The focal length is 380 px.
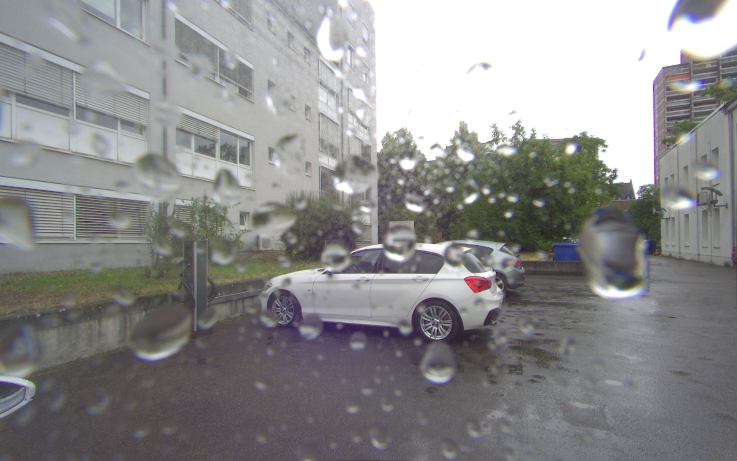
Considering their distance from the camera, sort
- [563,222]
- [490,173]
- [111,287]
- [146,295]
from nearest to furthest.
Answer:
[146,295] < [111,287] < [563,222] < [490,173]

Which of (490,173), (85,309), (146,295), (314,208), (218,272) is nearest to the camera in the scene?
(85,309)

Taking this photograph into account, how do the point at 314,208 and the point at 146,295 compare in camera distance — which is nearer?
the point at 146,295

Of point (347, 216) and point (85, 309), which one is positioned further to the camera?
point (347, 216)

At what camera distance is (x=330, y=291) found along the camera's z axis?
616cm

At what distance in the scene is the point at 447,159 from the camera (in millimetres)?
41762

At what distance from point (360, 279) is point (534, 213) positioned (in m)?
19.4

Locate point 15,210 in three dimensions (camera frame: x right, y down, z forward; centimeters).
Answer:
(-808, -60, 861)

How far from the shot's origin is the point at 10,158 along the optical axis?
27.8 feet

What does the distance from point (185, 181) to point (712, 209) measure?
96.8 ft

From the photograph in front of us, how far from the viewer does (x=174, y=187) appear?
12.6 metres

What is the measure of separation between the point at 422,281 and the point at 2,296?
19.6ft

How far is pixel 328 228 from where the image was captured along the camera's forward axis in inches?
514

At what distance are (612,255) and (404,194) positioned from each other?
23023mm

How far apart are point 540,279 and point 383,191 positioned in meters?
26.6

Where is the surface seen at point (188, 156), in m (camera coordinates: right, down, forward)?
(-6.41, -2.75, 13.40)

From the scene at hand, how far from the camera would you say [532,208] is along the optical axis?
2414 cm

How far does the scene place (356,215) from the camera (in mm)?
14302

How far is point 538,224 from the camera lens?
23.7 meters

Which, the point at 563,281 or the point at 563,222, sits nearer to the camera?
the point at 563,281

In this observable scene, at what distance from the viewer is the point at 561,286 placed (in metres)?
12.3

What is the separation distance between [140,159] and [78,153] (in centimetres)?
192

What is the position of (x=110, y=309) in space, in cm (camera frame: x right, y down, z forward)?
(-346, 92, 505)
